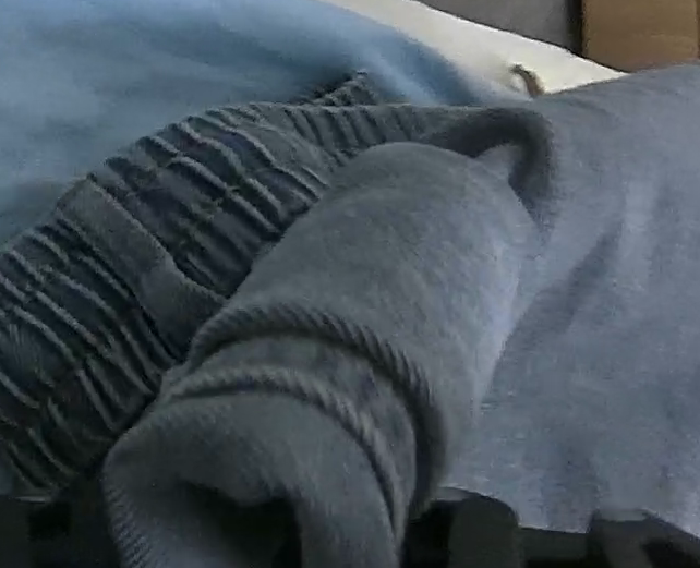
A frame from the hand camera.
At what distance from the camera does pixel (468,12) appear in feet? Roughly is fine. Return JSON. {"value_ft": 4}
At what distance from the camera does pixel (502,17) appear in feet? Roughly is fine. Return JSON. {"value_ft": 4}
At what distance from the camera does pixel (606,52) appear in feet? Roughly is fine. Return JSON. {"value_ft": 5}
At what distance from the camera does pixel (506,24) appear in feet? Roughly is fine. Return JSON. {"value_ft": 4}
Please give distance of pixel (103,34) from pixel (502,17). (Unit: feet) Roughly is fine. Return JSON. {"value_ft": 4}
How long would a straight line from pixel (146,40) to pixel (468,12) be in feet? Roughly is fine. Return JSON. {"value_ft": 4}
